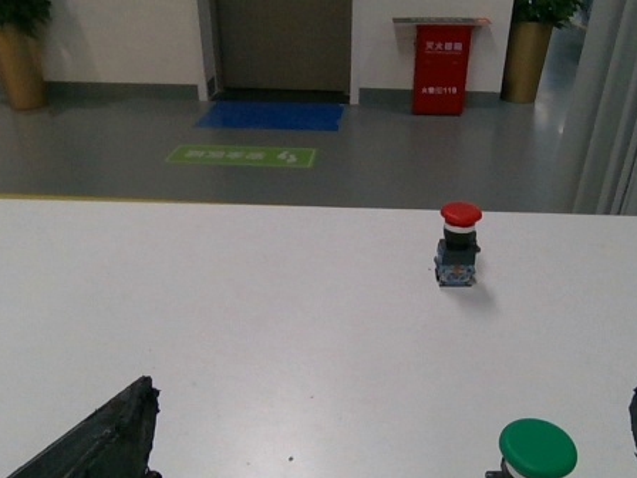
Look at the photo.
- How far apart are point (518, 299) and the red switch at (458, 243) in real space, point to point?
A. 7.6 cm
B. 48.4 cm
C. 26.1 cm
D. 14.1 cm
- A
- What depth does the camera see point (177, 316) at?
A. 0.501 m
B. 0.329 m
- A
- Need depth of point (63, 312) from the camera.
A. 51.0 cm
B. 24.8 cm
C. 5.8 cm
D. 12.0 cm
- A
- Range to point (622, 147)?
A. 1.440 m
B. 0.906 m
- A
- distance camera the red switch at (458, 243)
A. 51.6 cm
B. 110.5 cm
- A
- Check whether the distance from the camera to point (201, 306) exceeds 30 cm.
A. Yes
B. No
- A
